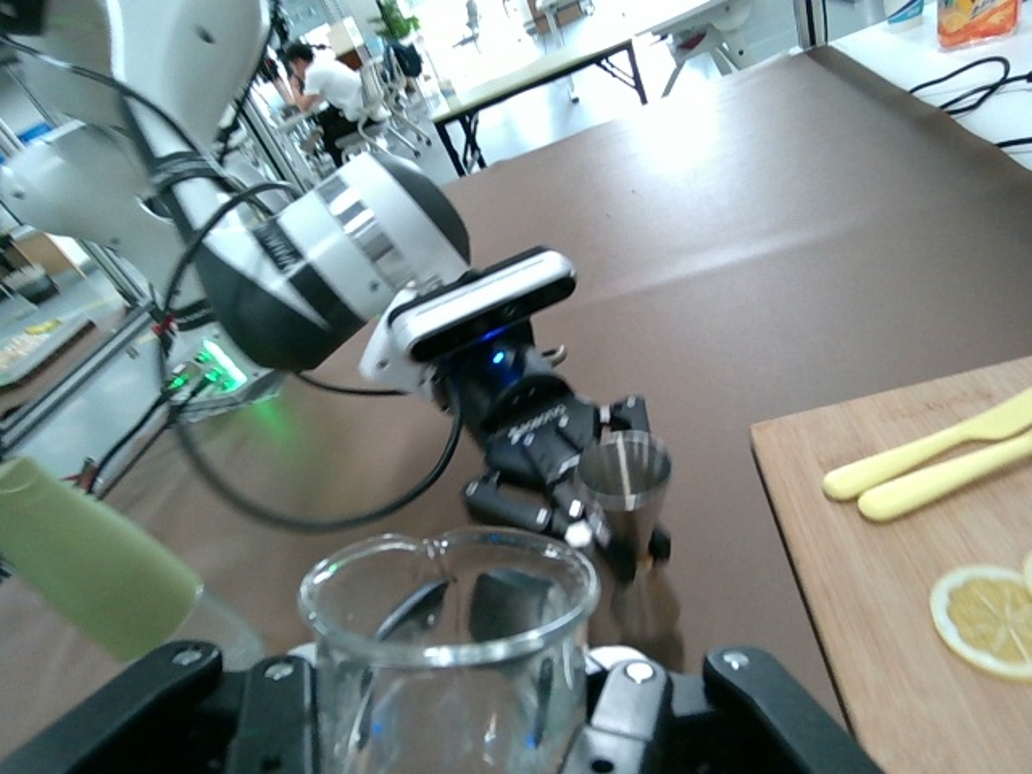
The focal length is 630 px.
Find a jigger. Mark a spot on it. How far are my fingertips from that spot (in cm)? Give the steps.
Where the fingertips would meet: at (479, 616), depth: about 16.4 cm
Jigger: at (621, 474), depth: about 29.9 cm
Forward = object depth - fingertip depth = 29.9 - 16.4 = 13.5 cm
Right of the fingertips: about 5.9 cm
Down from the fingertips: about -1.9 cm
Total distance = sqrt(forward^2 + right^2 + down^2) = sqrt(13.5^2 + 5.9^2 + (-1.9)^2) = 14.9 cm
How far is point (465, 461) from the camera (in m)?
0.600
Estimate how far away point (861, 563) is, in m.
0.355
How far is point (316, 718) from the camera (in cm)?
9.5
